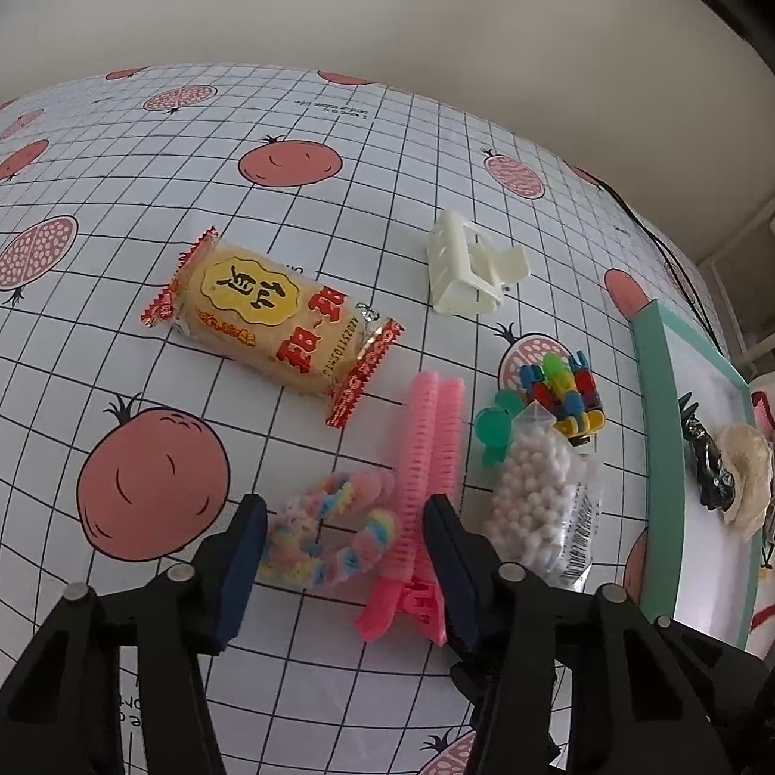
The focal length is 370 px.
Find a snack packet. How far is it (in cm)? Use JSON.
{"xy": [285, 324], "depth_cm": 13.7}
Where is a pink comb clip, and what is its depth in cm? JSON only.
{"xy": [394, 572], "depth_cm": 11.6}
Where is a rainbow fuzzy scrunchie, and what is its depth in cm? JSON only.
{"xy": [295, 558], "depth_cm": 10.9}
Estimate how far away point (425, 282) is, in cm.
18.7
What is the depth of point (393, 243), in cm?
19.3
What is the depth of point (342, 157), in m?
0.215
